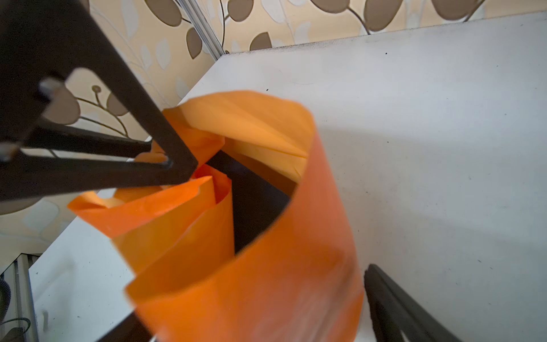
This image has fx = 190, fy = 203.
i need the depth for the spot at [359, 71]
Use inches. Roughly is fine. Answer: 14in.
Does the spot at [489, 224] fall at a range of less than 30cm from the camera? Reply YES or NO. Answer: YES.
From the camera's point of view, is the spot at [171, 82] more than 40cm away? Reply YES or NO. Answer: YES.
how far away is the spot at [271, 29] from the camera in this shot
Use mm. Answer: 529mm.
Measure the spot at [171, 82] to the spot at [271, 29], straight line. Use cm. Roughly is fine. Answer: 35cm.
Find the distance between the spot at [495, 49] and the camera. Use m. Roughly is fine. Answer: 0.26m.
